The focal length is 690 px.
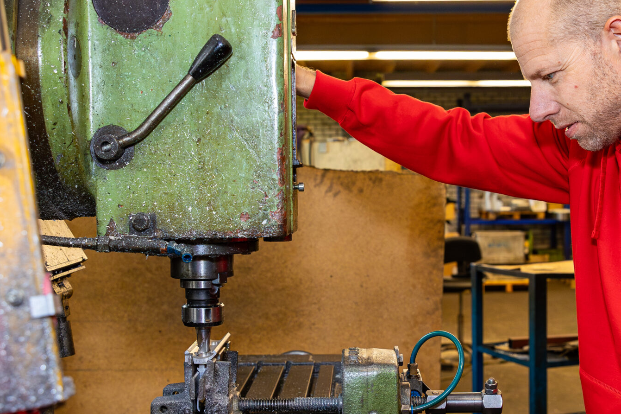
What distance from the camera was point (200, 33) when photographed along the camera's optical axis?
0.80m

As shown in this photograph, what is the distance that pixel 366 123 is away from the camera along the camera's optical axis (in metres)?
1.35

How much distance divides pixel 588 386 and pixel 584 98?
18.4 inches

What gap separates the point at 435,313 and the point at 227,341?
118 cm

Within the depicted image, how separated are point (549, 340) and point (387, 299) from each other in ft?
3.28

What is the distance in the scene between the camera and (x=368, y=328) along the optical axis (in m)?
2.10

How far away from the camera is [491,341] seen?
352cm

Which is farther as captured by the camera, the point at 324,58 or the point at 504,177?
the point at 324,58

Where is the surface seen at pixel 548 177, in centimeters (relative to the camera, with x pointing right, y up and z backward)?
(47, 6, -132)

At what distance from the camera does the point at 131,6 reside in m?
0.81

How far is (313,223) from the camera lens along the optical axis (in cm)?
210

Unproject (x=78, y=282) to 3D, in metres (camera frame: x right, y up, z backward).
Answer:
(-0.67, -0.22, -2.06)

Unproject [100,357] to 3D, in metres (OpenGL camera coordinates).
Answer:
(-0.62, -0.45, -2.08)

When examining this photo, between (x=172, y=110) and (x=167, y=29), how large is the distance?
0.09 m

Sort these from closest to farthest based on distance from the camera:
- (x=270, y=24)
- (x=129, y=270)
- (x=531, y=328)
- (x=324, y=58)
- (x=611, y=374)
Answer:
1. (x=270, y=24)
2. (x=611, y=374)
3. (x=129, y=270)
4. (x=531, y=328)
5. (x=324, y=58)

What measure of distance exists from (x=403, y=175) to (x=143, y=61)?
1.35 m

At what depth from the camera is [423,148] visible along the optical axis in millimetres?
1363

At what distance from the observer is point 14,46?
0.81 metres

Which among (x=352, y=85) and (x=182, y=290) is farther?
(x=182, y=290)

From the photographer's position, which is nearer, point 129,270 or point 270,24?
point 270,24

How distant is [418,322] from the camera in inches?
83.0

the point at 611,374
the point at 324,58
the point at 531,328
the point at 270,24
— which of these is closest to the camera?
the point at 270,24

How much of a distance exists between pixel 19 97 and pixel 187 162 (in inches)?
13.1
